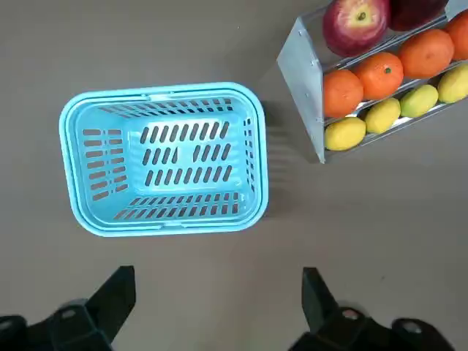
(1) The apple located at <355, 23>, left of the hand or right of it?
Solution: Right.
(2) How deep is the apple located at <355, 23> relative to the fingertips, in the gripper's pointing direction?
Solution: 0.212m.
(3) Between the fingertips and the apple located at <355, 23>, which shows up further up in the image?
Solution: The apple located at <355, 23>.
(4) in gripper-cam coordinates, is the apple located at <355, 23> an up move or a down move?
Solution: Up.
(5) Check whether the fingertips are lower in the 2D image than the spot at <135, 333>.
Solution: No.
